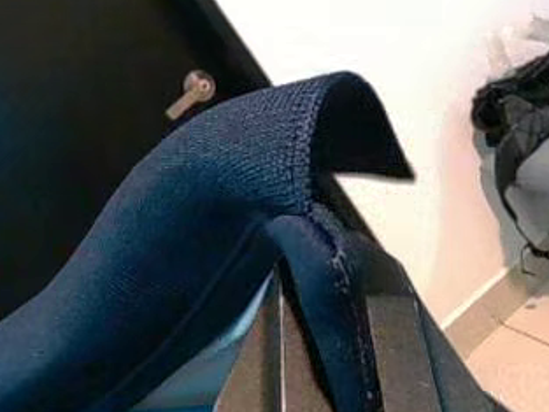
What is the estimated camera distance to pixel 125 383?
126 millimetres

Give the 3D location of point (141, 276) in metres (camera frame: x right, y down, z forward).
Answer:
(-0.022, 0.011, 0.116)

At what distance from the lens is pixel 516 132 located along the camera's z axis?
1337 millimetres

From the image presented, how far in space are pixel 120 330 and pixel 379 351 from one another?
0.180 ft

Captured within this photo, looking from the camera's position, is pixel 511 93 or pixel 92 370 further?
pixel 511 93

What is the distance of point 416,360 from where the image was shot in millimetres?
81

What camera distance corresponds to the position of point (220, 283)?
112 millimetres

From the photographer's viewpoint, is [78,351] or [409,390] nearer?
[409,390]

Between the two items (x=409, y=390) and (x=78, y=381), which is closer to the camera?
(x=409, y=390)

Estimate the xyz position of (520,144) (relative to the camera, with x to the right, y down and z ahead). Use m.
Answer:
(0.462, -0.117, 1.338)

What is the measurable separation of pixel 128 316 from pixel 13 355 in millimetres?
27

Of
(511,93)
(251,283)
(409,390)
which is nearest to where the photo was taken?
(409,390)

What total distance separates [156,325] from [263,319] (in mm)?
40

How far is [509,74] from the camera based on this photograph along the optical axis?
4.714ft

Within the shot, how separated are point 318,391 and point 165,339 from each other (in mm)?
49

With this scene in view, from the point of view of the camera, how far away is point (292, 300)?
0.278 feet

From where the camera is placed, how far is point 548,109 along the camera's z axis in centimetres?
133.8

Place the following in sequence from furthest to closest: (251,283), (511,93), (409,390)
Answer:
(511,93) → (251,283) → (409,390)

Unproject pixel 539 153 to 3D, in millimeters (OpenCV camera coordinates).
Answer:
(495, -100, 1330)

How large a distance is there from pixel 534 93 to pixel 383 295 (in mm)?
1382

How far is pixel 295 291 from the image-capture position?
0.085 meters

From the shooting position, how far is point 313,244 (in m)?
0.087

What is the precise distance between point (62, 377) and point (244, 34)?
1.245 m
